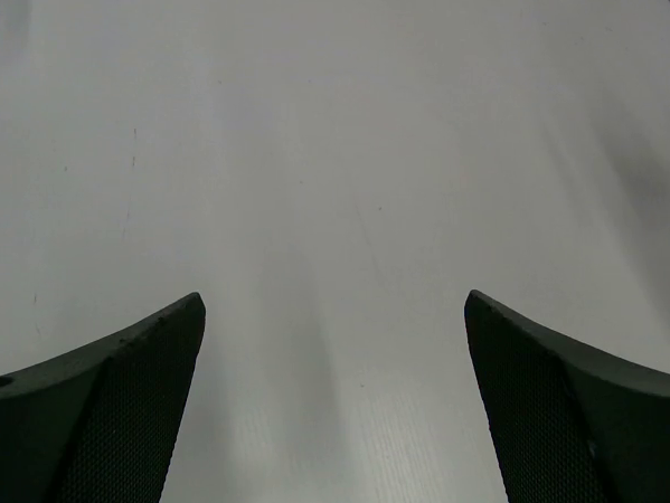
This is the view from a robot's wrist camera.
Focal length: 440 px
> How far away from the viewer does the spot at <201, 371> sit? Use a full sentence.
The depth of the spot at <201, 371> is 27.2 cm.
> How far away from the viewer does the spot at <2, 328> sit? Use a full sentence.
The depth of the spot at <2, 328> is 25.5 cm.
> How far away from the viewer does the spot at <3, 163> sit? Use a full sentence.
The depth of the spot at <3, 163> is 29.6 cm.
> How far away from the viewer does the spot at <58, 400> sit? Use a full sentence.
The depth of the spot at <58, 400> is 7.3 cm.
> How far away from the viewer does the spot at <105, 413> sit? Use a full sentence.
The depth of the spot at <105, 413> is 8.7 cm.
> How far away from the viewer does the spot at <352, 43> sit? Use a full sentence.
The depth of the spot at <352, 43> is 43.0 cm.
